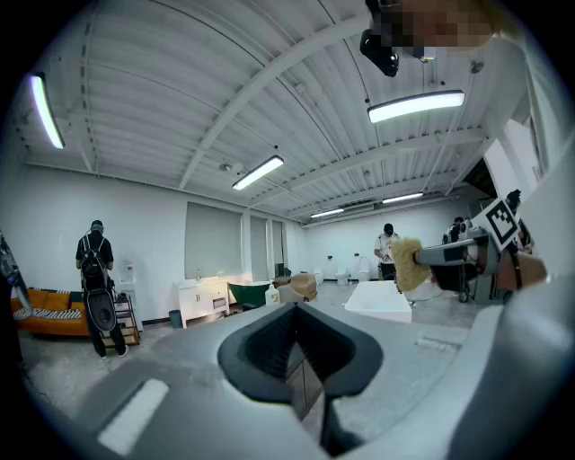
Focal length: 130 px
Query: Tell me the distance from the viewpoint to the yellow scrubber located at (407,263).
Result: approx. 0.18 meters
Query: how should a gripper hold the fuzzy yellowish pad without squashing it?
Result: Close on it gently, since it looks soft and would compress under a hard squeeze.
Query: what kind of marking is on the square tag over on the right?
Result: A black and white blocky marker pattern
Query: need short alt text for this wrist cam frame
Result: Fisheye view of a white-walled workshop with people
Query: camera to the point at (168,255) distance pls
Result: approx. 2.13 meters
